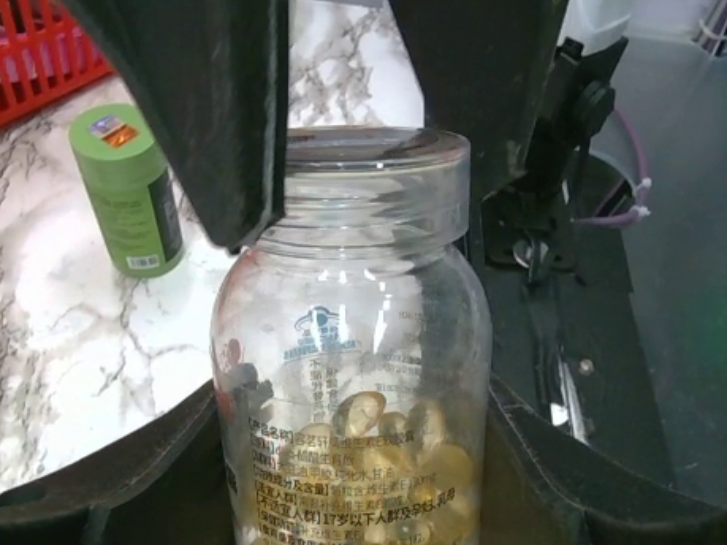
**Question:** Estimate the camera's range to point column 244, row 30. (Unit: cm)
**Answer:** About 7 cm from the camera.

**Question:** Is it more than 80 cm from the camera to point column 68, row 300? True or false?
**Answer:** False.

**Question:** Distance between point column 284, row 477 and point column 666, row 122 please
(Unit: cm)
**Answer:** Roughly 62 cm in a straight line.

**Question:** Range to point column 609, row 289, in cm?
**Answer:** Around 46 cm.

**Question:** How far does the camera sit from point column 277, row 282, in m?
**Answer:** I'd estimate 0.09 m.

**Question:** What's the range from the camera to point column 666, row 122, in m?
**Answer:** I'd say 0.60 m.

